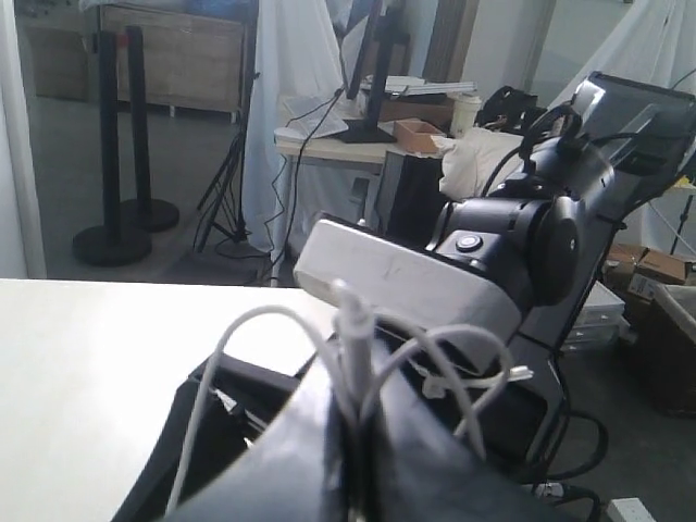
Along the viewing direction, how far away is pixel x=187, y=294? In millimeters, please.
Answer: It's about 845 mm away.
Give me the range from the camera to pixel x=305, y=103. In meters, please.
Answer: It's 1.935 m away.
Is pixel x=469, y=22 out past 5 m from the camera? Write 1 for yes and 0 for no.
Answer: 0
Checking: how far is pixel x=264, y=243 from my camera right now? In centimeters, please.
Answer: Pixel x=264, y=243 sits about 239.6 cm away.
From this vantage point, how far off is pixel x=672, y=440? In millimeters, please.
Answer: I'd estimate 1793 mm.
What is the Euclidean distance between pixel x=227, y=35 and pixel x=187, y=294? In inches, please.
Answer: roughly 152.8 in
